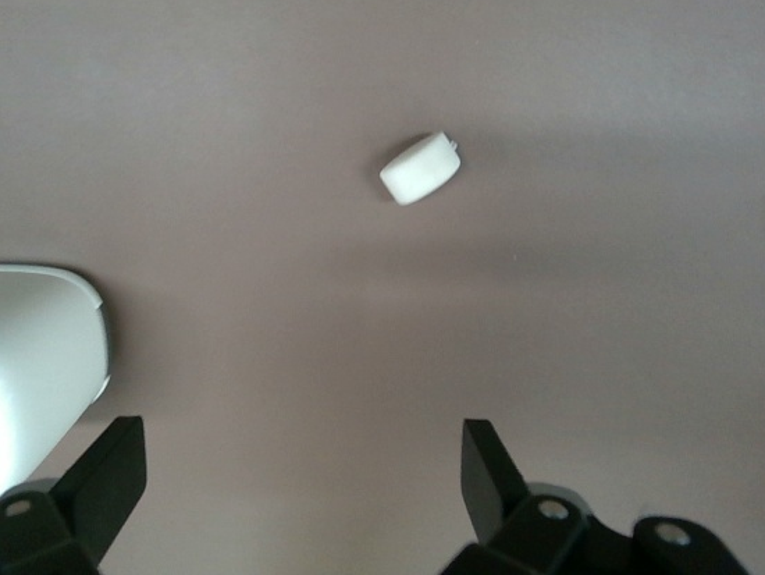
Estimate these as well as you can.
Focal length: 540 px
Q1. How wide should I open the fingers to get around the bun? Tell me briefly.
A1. Roughly 0.041 m.

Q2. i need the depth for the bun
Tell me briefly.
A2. Somewhere near 0.430 m.

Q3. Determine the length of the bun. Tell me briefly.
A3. Probably 0.067 m.

